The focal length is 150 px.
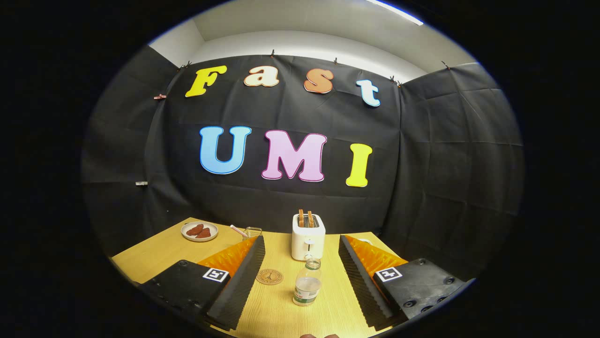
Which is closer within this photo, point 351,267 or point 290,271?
point 351,267

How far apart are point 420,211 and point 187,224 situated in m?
1.341

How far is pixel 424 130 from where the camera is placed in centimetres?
72.6

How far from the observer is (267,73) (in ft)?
2.431

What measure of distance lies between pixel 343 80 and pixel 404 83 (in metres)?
0.559

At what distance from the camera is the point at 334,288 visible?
33.9 centimetres

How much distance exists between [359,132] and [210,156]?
2.940 ft

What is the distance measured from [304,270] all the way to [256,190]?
0.616 metres

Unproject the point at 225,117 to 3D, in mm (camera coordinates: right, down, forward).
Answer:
(-457, -388, 752)

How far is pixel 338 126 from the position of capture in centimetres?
83.2

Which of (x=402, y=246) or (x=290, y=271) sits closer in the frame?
(x=290, y=271)

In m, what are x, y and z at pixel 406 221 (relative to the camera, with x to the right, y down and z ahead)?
(0.661, 0.345, 0.792)

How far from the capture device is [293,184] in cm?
81.7

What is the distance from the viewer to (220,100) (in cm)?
73.5

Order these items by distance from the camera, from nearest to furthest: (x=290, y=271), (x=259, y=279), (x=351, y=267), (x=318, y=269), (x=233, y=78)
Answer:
(x=351, y=267)
(x=318, y=269)
(x=259, y=279)
(x=290, y=271)
(x=233, y=78)

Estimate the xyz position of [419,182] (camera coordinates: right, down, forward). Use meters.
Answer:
(0.717, 0.051, 0.759)

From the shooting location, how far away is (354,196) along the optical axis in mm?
867

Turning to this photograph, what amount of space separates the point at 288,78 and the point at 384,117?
2.260 ft

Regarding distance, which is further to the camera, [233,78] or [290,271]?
[233,78]

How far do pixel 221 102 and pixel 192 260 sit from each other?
95.6 cm

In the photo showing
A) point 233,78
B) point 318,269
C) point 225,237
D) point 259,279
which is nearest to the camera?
point 318,269

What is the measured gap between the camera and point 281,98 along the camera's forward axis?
2.545ft

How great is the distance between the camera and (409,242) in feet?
2.373
